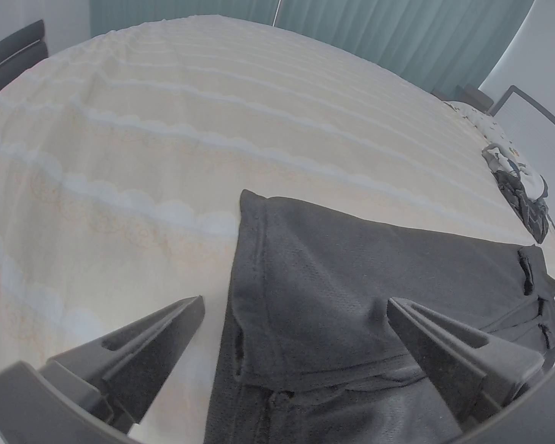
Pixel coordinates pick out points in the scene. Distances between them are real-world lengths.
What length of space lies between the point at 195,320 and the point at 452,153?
1.735ft

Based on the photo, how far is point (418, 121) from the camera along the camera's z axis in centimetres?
36.6

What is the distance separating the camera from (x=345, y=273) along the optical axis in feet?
0.376

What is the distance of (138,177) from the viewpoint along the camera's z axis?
0.123m

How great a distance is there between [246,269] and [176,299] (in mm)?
40

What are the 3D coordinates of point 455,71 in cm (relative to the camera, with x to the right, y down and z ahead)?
(141.7, -119.9, 93.3)

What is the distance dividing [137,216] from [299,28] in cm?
154.0

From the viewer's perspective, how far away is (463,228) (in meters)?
0.187

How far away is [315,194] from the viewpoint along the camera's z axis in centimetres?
15.3

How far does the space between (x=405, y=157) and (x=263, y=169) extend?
21.1 cm

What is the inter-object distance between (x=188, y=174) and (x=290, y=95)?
19.6cm

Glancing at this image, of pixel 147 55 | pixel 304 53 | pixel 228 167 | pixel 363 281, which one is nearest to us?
pixel 363 281

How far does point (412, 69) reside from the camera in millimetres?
1028

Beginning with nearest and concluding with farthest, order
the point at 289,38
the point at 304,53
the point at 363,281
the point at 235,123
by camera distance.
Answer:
the point at 363,281
the point at 235,123
the point at 304,53
the point at 289,38

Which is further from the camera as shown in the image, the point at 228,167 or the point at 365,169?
the point at 365,169

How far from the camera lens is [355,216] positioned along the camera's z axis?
147 mm

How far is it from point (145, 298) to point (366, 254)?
0.442ft

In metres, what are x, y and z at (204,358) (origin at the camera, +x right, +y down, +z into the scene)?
(-0.035, 0.065, 0.082)

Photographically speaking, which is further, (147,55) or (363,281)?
(147,55)

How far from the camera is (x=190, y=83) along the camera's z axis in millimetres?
204

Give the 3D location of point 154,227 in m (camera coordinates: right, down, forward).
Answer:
(-0.073, 0.004, 0.109)

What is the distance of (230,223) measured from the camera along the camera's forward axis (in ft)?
0.402

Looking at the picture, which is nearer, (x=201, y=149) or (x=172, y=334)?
(x=172, y=334)
